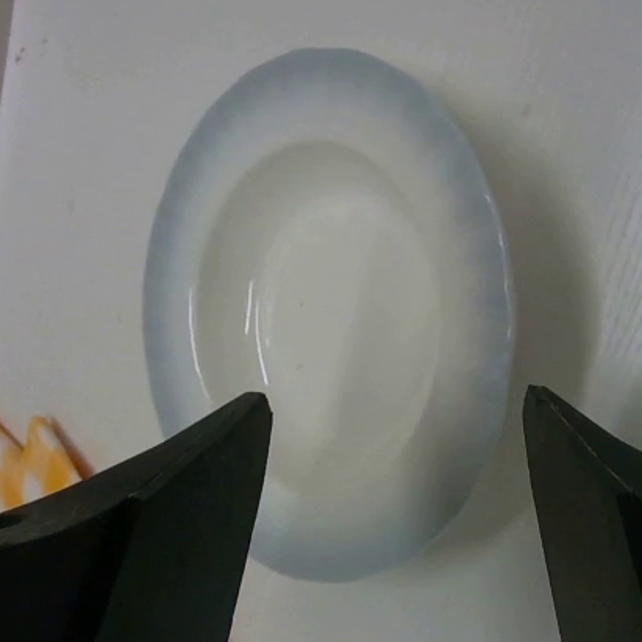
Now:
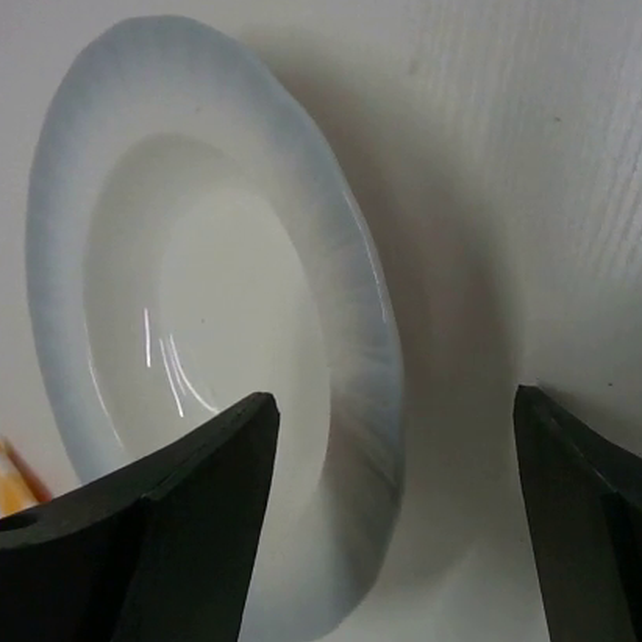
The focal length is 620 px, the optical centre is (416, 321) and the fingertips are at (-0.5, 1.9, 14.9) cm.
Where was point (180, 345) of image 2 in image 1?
[274, 317]
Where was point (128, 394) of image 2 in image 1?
[220, 357]
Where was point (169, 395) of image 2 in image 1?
[256, 360]
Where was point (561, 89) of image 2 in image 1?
out of view
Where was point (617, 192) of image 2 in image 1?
out of view
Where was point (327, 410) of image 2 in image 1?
[430, 371]
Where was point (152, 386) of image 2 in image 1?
[242, 351]
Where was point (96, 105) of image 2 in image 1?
[255, 112]
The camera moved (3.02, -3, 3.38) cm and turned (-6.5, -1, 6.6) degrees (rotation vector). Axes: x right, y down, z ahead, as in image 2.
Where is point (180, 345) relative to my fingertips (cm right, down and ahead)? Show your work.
In image 1: (274, 317)
Lens distortion: small
Without the rotation = (274, 317) rotated by (6.5, 1, -6.6) degrees = (281, 262)
Disparity in x = 281 - 180 = 101 px
Pixels from centre = 281 - 416 = -135 px
Depth = (focal length · move right - pixels from centre · move ahead) / disparity = (620 · 3.02 - (-135) · 3.38) / 101 = (1872.4 - (-456.3)) / 101 = 2328.7 / 101 = 23.1 cm
Right of the camera = (x - centre x) · depth / focal length = (180 - 416) · 23.1 / 620 = -8.8 cm
Down from the camera = (y - centre y) · depth / focal length = (345 - 321) · 23.1 / 620 = 0.9 cm
From the fingertips = (right, down, depth) - fingertips = (-8.8, 0.9, 23.1) - (-0.5, 1.9, 14.9) = (-8.3, -1.0, 8.2) cm
Between the fingers? no
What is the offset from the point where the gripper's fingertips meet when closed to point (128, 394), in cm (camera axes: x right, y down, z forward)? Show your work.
In image 1: (220, 357)
Lens distortion: small
Without the rotation = (220, 357) rotated by (6.5, 1, -6.6) degrees = (234, 308)
Disparity in x = 234 - 128 = 106 px
Pixels from centre = 234 - 416 = -182 px
Depth = (focal length · move right - pixels from centre · move ahead) / disparity = (620 · 3.02 - (-182) · 3.38) / 106 = (1872.4 - (-615.16)) / 106 = 2487.56 / 106 = 23.5 cm
Right of the camera = (x - centre x) · depth / focal length = (128 - 416) · 23.5 / 620 = -10.9 cm
Down from the camera = (y - centre y) · depth / focal length = (394 - 321) · 23.5 / 620 = 2.8 cm
From the fingertips = (right, down, depth) - fingertips = (-10.9, 2.8, 23.5) - (-0.5, 1.9, 14.9) = (-10.4, 0.9, 8.6) cm
Between the fingers? no
